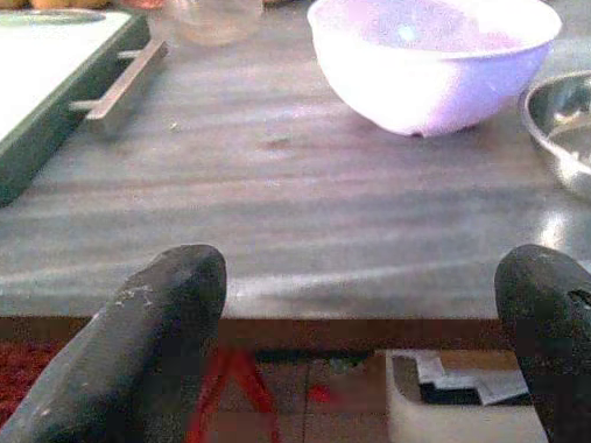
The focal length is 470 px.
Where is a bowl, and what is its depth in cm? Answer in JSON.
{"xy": [427, 57], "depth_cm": 21.0}
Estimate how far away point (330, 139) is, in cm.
25.8
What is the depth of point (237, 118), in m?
0.278
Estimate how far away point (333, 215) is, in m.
0.209
